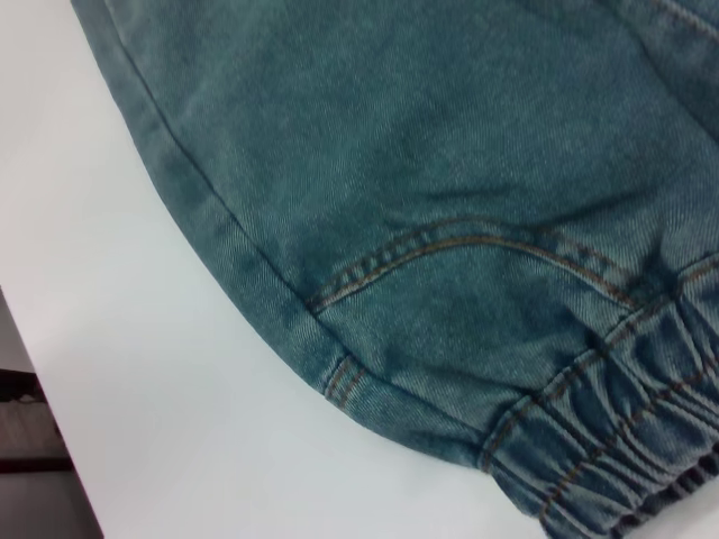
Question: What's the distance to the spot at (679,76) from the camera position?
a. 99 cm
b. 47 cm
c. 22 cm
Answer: c.

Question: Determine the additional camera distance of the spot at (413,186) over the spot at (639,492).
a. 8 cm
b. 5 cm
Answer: b.

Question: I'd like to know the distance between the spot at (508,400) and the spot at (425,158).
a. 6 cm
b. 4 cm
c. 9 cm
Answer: c.

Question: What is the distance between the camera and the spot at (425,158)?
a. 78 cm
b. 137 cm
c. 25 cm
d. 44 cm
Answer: c.

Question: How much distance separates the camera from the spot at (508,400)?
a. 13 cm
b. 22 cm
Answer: b.

